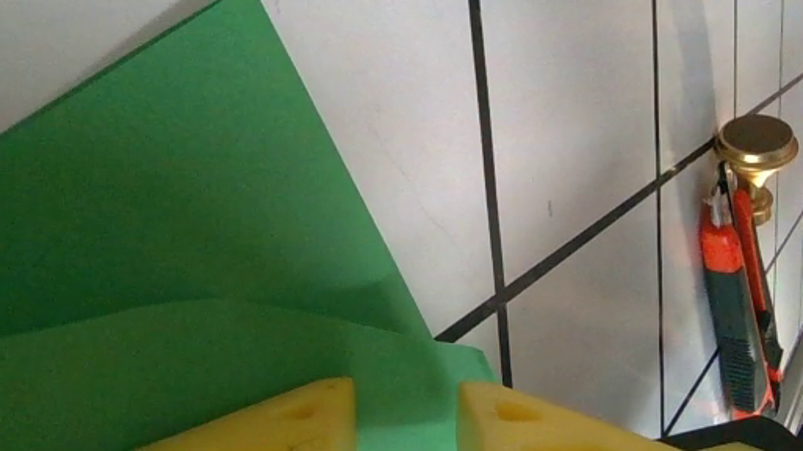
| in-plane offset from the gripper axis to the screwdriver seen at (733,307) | right: 14.1cm; down: 8.9cm |
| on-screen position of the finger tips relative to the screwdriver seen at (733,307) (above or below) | below |
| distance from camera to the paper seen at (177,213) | 7.6cm |
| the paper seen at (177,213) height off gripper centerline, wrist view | up: 3.5cm |
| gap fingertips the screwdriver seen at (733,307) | 21.9cm |
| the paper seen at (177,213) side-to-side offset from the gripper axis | left: 2.8cm |
